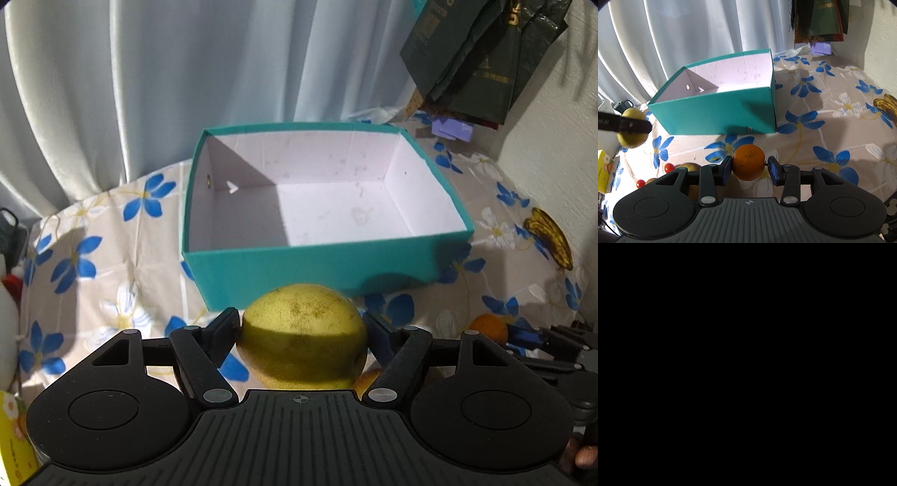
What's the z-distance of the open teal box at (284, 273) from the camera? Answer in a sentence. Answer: The range from the camera to the open teal box at (284, 273) is 25.1 centimetres.
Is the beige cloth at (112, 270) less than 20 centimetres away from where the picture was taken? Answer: no
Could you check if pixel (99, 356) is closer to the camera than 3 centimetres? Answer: no
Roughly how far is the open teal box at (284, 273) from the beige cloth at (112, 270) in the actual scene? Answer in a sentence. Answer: The direct distance between the open teal box at (284, 273) and the beige cloth at (112, 270) works out to 24.3 centimetres.
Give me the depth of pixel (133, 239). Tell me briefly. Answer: The camera depth at pixel (133, 239) is 34.8 centimetres.
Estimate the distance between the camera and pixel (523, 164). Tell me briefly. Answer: The z-distance from the camera to pixel (523, 164) is 48.8 centimetres.
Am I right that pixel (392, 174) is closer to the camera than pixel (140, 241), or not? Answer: no
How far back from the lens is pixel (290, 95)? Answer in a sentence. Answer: From where the picture was taken, pixel (290, 95) is about 49.5 centimetres away.
